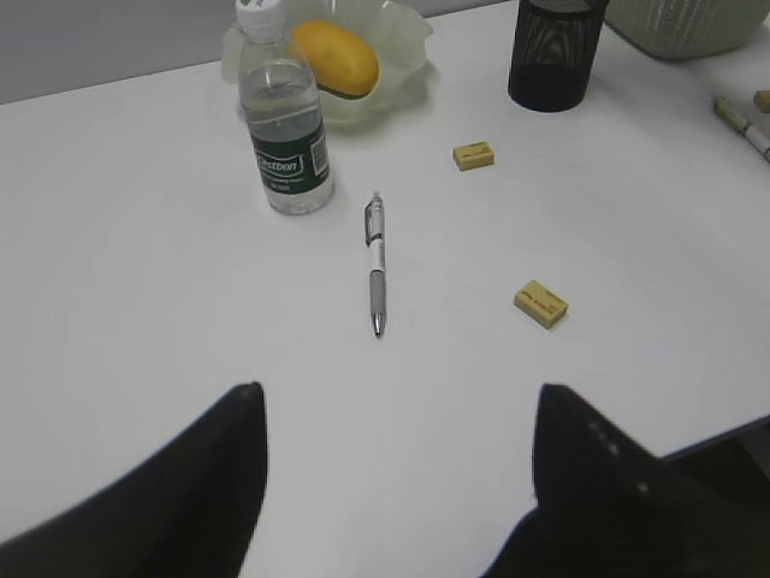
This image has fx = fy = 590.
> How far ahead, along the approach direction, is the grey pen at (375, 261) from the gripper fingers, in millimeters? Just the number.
328
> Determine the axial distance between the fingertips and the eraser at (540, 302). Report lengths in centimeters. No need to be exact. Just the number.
29
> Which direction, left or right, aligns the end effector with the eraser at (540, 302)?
right
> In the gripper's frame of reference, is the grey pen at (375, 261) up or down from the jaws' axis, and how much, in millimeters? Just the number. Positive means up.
-88
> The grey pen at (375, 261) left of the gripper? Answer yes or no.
yes
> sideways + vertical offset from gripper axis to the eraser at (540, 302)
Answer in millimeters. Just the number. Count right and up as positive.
[106, -103]
